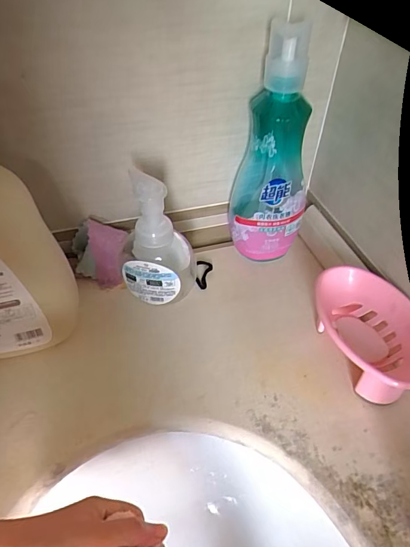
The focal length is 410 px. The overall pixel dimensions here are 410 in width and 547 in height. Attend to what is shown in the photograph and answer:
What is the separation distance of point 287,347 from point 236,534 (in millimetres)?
210

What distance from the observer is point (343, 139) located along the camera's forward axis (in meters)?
0.529

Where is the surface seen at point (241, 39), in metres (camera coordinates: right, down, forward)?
(0.038, -0.249, 0.436)

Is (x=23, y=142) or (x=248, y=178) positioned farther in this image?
(x=248, y=178)

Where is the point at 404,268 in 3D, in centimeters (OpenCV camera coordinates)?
(22.5, -0.6, 46.3)

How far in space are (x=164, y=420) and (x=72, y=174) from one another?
11.83 inches

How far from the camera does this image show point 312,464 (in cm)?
39.0

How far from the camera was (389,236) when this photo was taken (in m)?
0.464

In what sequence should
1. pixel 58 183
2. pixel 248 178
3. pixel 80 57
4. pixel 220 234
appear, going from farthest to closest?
pixel 220 234 → pixel 248 178 → pixel 58 183 → pixel 80 57

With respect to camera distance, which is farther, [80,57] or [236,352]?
[236,352]

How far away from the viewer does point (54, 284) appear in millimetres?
413

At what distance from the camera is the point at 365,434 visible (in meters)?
0.411

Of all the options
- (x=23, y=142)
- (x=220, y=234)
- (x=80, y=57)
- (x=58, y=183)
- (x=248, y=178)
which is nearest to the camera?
(x=80, y=57)

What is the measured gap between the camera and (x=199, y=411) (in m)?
0.426

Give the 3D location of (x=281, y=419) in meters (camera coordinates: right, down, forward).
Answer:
(0.079, 0.149, 0.421)

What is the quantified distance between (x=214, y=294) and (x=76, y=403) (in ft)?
0.695

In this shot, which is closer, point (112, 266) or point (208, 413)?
point (208, 413)

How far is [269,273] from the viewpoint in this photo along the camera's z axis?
1.894ft

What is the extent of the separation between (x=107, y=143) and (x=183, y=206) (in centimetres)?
13.6

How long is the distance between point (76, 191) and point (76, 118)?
0.311ft

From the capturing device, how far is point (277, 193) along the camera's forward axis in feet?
1.643

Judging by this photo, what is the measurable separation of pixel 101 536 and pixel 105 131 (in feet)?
1.269

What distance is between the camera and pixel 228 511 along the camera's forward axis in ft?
1.485
